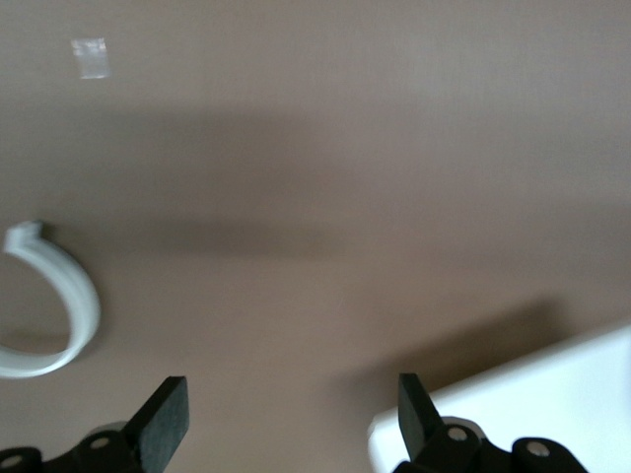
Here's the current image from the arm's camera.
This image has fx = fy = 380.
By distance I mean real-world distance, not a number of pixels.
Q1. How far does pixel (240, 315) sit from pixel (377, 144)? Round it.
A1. About 22 cm

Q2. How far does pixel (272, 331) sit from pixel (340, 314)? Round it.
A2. About 8 cm

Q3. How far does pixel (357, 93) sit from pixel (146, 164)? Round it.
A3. About 20 cm

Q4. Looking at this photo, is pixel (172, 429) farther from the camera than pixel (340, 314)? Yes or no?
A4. No

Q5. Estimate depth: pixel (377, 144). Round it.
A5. About 34 cm

